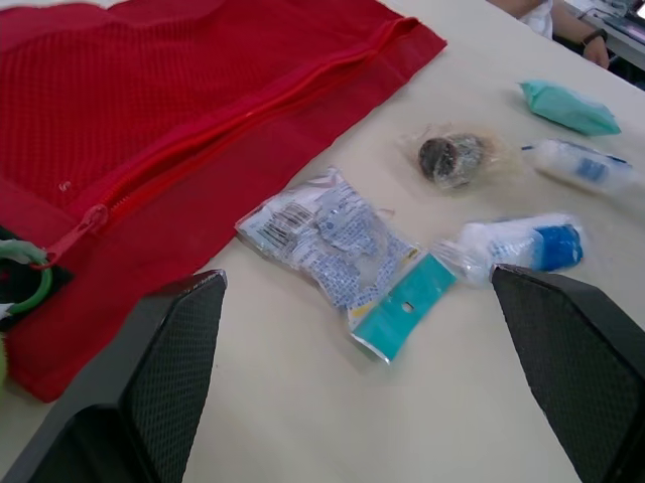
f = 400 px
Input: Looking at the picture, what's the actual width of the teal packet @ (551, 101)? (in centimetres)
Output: about 3.1 cm
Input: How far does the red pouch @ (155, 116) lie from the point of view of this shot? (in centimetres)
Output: about 20.9 cm
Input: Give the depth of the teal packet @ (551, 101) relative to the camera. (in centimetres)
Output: about 38.5 cm
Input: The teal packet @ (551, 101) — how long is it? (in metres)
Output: about 0.101 m
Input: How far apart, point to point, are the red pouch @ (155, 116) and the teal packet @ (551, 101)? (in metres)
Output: about 0.366 m
